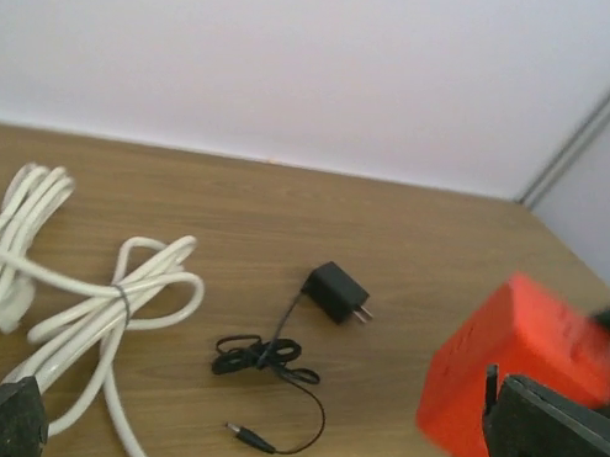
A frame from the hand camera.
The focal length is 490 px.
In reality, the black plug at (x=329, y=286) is 4cm wide.
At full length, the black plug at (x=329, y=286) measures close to 7cm.
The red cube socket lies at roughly 16cm from the camera.
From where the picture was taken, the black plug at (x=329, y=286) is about 43cm away.
